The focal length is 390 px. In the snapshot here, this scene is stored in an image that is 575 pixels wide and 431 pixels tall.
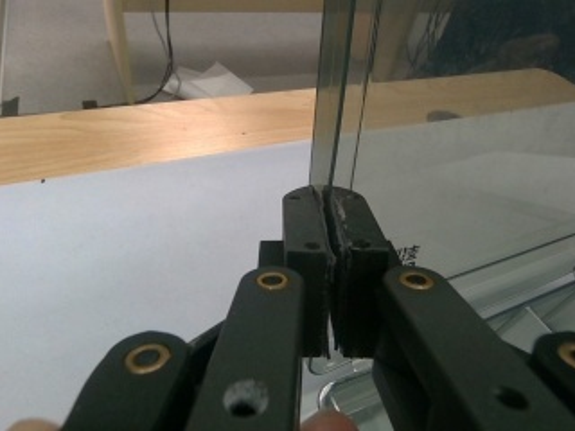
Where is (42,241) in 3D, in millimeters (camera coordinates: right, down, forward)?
(-127, 13, 198)

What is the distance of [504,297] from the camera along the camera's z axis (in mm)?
184

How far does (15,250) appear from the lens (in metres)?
0.192

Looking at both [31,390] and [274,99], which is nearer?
[31,390]

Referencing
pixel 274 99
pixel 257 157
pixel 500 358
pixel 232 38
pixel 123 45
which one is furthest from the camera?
pixel 232 38

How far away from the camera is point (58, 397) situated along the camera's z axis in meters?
0.151

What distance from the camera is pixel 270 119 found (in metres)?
0.345

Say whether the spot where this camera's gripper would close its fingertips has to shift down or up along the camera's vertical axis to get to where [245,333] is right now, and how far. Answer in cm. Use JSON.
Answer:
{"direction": "down", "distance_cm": 1.7}

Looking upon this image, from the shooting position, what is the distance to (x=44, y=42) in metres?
1.733

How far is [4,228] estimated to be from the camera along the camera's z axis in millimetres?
199

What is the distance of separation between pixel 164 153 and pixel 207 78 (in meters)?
1.493

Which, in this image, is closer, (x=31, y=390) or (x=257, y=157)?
(x=31, y=390)

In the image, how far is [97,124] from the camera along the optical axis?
303mm

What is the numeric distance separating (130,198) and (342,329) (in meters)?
0.181

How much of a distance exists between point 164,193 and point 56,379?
0.115 m

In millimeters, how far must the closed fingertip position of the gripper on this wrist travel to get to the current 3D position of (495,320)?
114

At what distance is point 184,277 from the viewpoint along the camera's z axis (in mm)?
197

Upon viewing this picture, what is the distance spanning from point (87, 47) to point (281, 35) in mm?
982

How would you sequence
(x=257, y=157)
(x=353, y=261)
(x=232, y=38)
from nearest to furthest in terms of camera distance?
(x=353, y=261), (x=257, y=157), (x=232, y=38)

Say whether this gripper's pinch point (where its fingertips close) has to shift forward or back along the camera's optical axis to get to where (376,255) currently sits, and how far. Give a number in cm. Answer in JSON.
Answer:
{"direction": "back", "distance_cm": 3.0}

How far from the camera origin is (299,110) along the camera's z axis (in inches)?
14.29

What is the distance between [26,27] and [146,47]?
592mm

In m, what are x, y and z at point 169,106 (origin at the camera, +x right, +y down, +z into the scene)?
(-0.101, -0.094, 0.334)

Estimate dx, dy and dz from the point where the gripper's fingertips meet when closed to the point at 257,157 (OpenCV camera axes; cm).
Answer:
(-2.8, -4.3, 16.1)

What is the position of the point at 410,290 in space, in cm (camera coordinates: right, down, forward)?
(2.3, 1.4, 7.3)

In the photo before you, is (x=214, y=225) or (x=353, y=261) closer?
(x=353, y=261)

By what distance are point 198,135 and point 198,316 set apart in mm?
174
